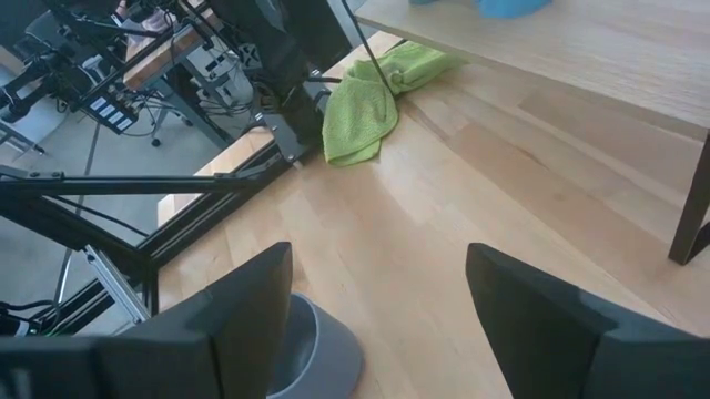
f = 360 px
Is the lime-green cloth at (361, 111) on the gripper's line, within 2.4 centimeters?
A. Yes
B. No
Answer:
A
